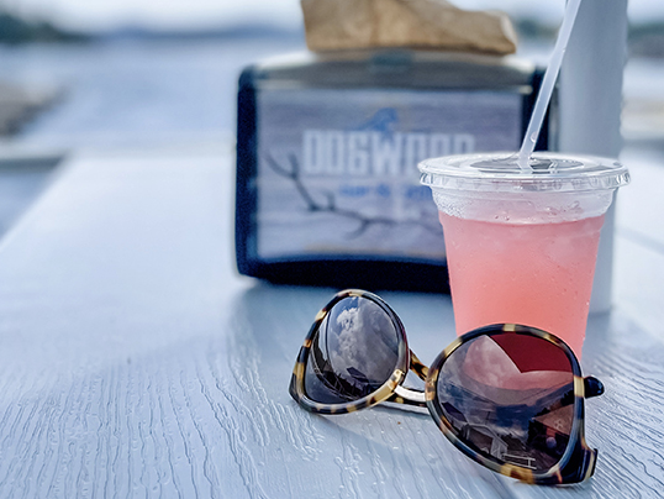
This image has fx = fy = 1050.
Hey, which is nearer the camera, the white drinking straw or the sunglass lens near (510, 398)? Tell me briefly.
Closer: the sunglass lens

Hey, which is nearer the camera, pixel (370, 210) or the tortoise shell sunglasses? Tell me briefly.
Closer: the tortoise shell sunglasses

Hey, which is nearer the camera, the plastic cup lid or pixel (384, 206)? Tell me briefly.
Closer: the plastic cup lid

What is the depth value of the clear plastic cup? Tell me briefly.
That's 18.8 in.

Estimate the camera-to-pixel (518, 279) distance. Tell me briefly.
It's about 18.9 in away.

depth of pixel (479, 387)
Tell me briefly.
Close to 16.6 in.

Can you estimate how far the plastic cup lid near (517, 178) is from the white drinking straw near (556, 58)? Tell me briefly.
It comes to 3.3 in.

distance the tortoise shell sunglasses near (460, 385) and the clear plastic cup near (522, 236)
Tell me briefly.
About 3.3 in apart.

